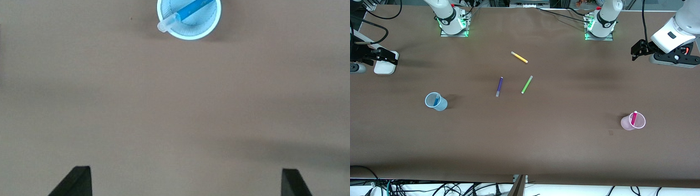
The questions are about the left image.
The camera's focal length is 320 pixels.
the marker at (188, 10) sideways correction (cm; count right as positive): -2.0
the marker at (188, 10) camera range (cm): 48.5
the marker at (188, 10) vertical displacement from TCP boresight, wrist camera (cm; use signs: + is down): -9.4
